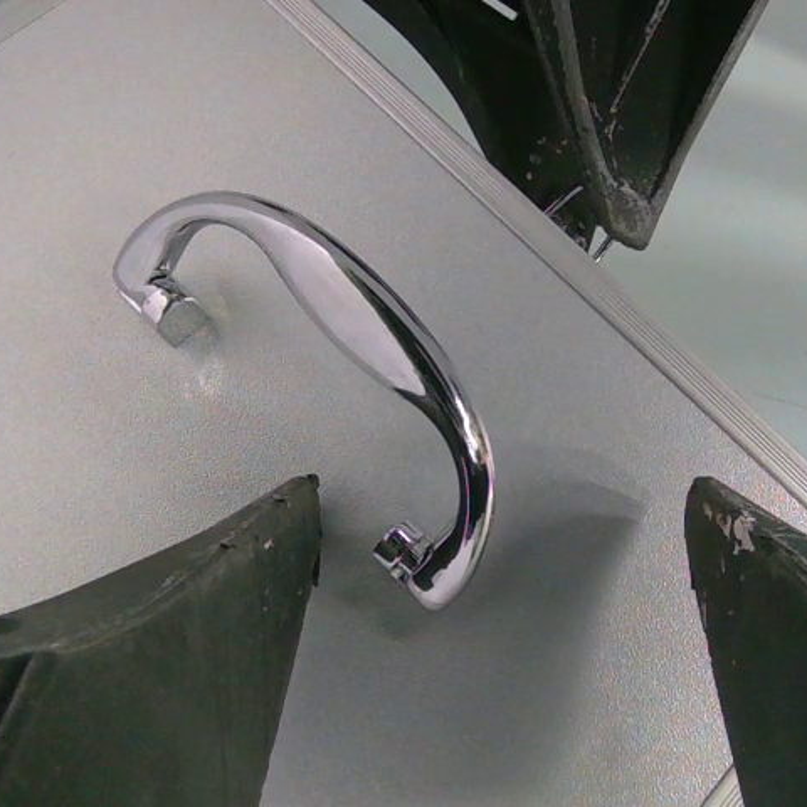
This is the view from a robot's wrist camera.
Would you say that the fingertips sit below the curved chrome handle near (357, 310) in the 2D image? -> Yes.
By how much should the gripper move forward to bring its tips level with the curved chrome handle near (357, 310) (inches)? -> About 0.5 in, forward only.
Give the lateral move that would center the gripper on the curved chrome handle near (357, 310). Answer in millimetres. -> Best guess: 25 mm to the left.
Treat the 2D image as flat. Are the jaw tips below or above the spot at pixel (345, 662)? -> In the 2D image, the jaw tips are above the spot at pixel (345, 662).
